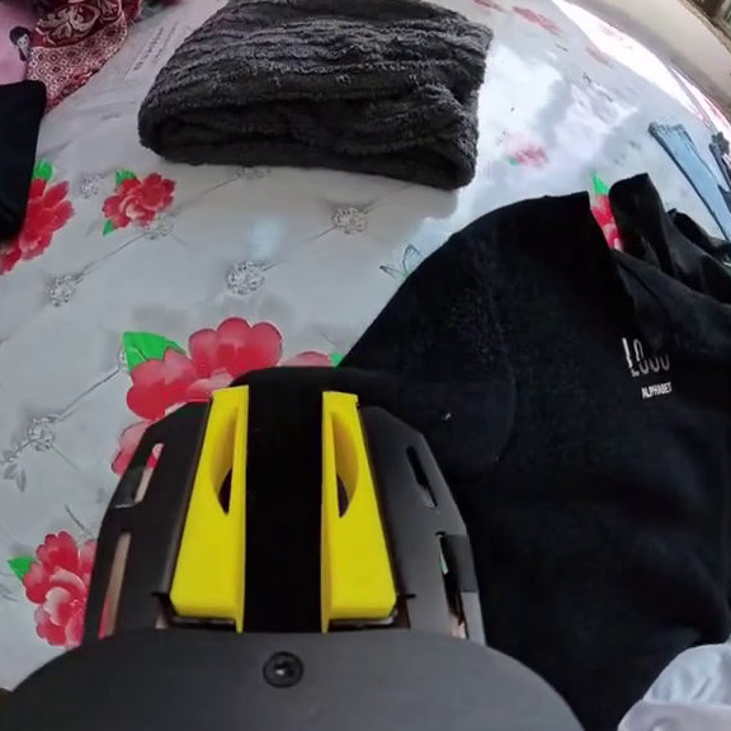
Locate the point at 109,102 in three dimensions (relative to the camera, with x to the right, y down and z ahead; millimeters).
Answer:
(-373, -434, 378)

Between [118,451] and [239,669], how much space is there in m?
0.308

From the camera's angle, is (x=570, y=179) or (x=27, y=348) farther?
(x=570, y=179)

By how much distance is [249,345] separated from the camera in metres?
0.315

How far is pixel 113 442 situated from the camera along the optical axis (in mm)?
268

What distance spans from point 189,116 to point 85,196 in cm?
17.1

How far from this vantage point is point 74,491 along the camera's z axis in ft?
0.814

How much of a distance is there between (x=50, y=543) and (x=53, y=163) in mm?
511

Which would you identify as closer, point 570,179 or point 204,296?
point 204,296

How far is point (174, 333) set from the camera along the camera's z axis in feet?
1.000

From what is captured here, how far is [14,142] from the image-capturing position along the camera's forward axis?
0.280 m

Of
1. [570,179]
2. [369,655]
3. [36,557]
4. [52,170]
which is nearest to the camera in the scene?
[369,655]

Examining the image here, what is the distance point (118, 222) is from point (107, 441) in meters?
0.250

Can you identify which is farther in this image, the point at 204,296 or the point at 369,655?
the point at 204,296

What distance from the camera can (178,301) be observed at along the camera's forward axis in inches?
12.34

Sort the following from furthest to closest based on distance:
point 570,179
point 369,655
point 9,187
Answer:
1. point 570,179
2. point 9,187
3. point 369,655

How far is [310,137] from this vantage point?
34.9 cm

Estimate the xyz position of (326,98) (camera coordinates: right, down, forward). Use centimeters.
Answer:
(-2.5, -26.6, 30.1)

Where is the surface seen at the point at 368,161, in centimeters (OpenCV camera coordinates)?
(1.2, -23.0, 37.3)

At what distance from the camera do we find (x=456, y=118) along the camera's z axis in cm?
30.2

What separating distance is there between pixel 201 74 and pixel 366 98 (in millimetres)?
172

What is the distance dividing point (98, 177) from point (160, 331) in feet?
0.851

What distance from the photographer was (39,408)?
259 millimetres
